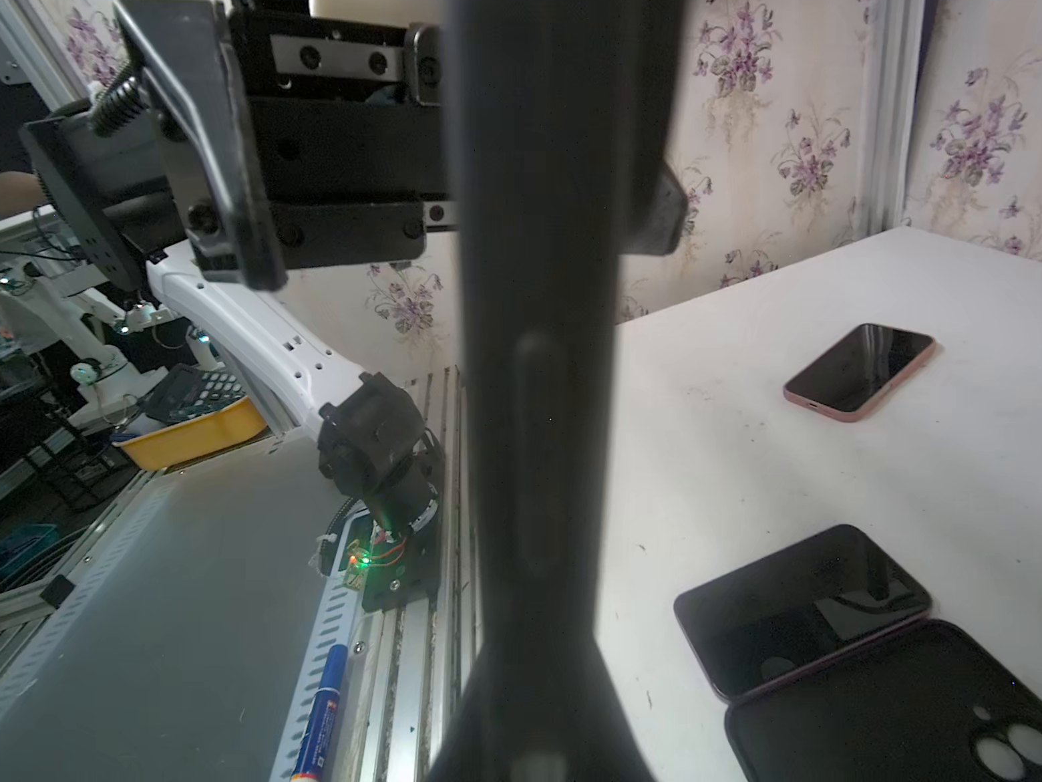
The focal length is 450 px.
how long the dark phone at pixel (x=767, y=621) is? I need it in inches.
End to end, the dark phone at pixel (x=767, y=621) spans about 5.8 in.
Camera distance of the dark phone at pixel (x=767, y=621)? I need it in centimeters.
The dark phone at pixel (x=767, y=621) has a depth from the camera of 29.8 cm.
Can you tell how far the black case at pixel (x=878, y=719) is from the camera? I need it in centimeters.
The distance from the camera to the black case at pixel (x=878, y=719) is 24.4 cm.
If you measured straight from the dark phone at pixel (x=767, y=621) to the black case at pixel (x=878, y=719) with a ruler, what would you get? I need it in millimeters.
As the crow flies, the dark phone at pixel (x=767, y=621) to the black case at pixel (x=878, y=719) is 67 mm.
